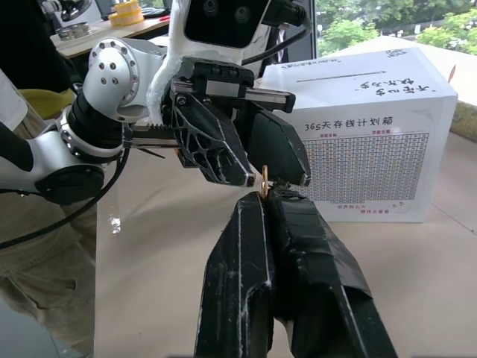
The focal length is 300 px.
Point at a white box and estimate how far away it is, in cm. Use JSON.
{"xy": [373, 142], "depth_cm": 24.9}
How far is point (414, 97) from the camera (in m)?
0.23
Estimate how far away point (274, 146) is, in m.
0.13
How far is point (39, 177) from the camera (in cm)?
28.2
